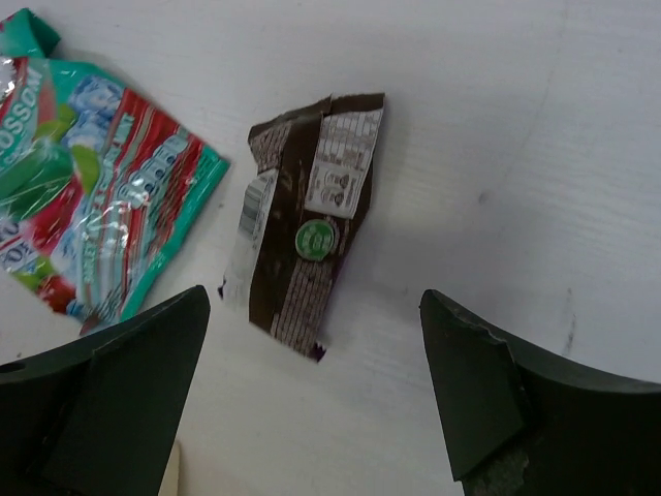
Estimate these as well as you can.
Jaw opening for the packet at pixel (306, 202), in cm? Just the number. 4.7
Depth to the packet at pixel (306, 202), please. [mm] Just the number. 155
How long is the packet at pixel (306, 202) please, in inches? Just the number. 4.1
